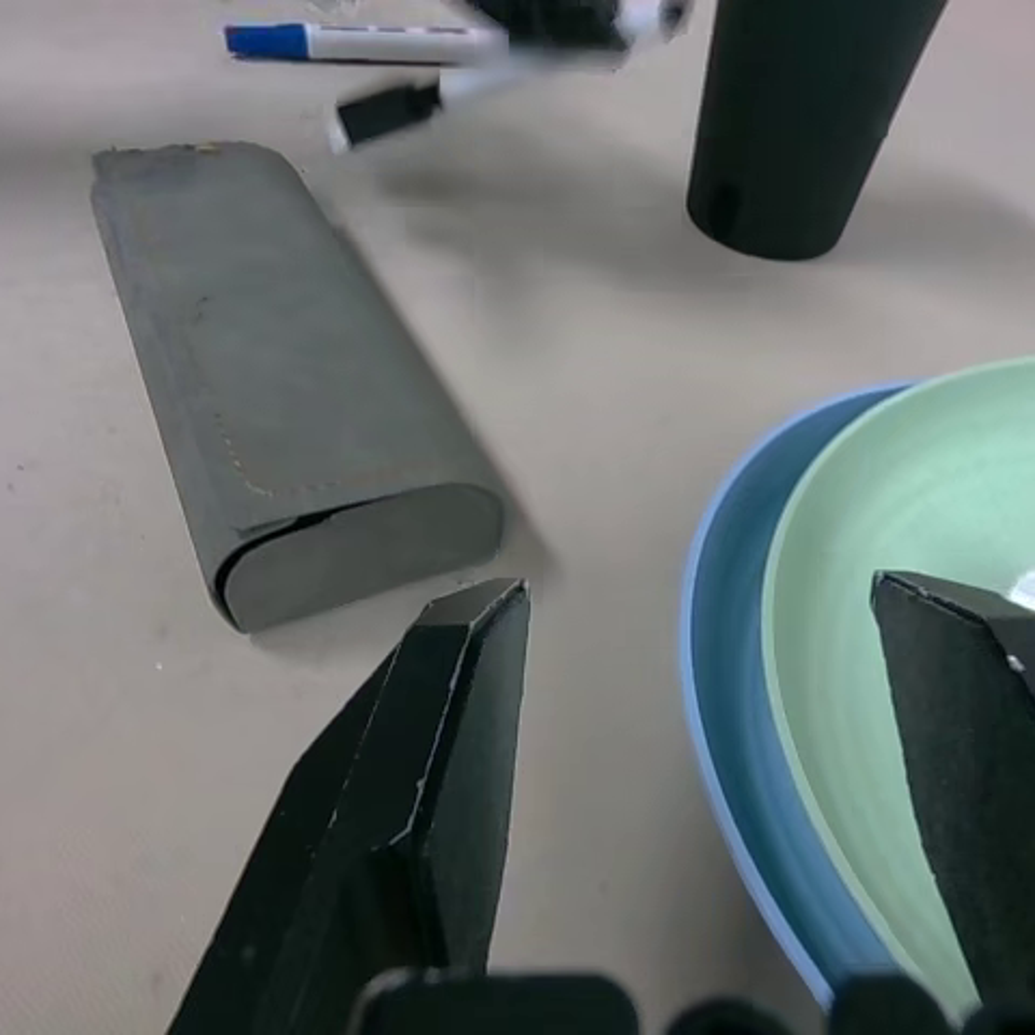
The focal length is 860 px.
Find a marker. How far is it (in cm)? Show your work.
Location: (298, 42)
Edge pixels: (227, 42), (507, 47)
Span in pixels = sqrt((507 - 227)**2 + (47 - 42)**2) = 280 px
Real span ~ 7.5 cm
Distance from the camera = focal length * real span / span in pixels = 860 * 7.5 / 280 = 23.0 cm
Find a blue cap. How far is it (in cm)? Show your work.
Location: (251, 42)
Edge pixels: (227, 42), (307, 42)
Span in pixels = 307 - 227 = 80 px
Real span ~ 2.0 cm
Distance from the camera = focal length * real span / span in pixels = 860 * 2.0 / 80 = 21.5 cm
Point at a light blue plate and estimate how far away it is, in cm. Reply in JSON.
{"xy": [796, 889], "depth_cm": 12.3}
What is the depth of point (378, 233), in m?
0.279
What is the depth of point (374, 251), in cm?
27.3
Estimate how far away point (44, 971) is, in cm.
13.0
